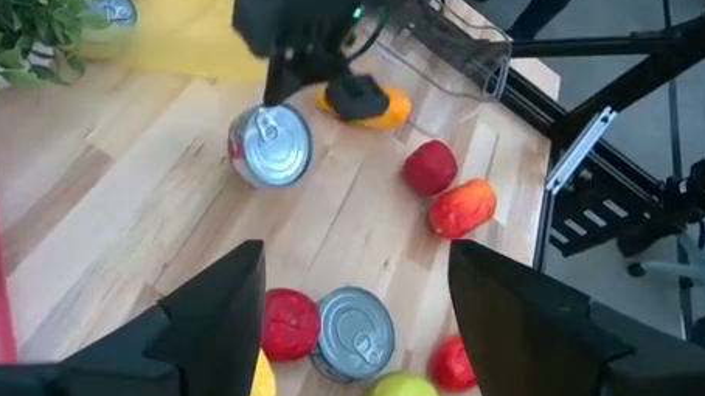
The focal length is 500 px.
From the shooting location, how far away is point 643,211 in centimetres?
90.4

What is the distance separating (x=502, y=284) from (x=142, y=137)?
48.3cm

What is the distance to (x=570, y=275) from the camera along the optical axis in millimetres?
2099

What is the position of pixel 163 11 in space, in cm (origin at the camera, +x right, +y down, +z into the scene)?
(-22.7, -22.4, 58.0)

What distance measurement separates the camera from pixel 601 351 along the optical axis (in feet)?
0.209

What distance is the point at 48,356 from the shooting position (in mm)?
380

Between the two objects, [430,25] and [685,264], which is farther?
[685,264]

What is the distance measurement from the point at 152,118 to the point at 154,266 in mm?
161

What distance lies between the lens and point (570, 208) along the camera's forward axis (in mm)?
951

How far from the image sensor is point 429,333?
0.568 metres

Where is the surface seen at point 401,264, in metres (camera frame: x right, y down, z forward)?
(0.055, 0.076, 0.590)

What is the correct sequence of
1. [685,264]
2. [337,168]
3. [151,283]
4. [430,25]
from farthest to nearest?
[685,264] → [430,25] → [337,168] → [151,283]

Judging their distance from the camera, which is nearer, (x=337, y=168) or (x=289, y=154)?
(x=289, y=154)

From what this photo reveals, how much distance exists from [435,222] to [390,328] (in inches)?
6.05

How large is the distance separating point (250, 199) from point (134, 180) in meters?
0.119

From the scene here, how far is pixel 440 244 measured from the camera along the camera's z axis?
63.6 cm

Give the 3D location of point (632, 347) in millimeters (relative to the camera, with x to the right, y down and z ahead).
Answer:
(34, 18, 65)

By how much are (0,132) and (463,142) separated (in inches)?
22.71

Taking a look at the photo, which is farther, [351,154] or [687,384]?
[351,154]

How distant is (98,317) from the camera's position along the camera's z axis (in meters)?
0.409

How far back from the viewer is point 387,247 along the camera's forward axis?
592 millimetres

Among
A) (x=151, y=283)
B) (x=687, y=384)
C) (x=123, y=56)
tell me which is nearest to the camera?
(x=687, y=384)

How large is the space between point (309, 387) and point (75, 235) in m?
0.253
